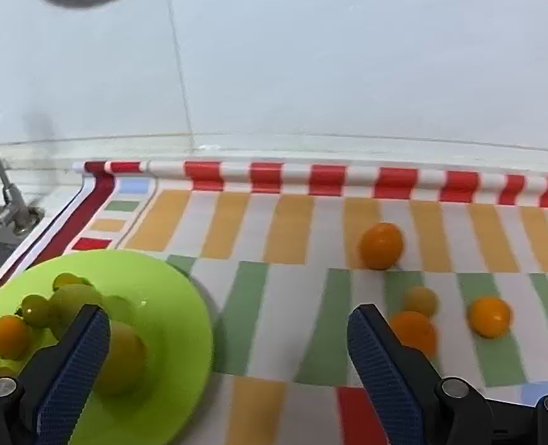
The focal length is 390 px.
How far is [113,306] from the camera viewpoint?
297mm

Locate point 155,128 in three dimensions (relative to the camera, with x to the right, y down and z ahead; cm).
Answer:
(-13.6, -10.8, 42.5)

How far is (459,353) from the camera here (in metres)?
0.254

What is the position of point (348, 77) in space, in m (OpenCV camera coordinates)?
(0.076, -0.142, 0.362)

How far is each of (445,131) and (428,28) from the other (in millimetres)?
112

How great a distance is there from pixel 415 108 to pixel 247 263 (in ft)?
0.755

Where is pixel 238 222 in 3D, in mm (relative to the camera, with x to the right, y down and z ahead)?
(-35, 0, 390)

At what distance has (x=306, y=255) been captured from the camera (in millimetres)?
348

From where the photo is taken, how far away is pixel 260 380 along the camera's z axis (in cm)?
24.9

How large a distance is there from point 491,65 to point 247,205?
0.987ft

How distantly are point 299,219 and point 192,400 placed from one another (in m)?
0.220

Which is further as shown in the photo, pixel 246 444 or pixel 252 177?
pixel 252 177

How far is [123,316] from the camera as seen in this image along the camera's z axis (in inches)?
11.33

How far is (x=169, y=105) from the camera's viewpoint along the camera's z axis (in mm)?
405

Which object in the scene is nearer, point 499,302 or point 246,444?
point 246,444

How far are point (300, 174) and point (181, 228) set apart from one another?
0.442ft

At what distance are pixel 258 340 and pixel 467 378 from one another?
158mm

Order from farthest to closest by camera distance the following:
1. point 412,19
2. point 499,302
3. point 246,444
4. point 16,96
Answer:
point 16,96
point 412,19
point 499,302
point 246,444

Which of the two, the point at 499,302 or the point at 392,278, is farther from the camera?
the point at 392,278

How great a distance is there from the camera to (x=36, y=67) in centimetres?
38.7

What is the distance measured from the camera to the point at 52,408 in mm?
69

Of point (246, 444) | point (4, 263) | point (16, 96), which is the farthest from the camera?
point (16, 96)

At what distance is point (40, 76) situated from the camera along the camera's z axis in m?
0.395
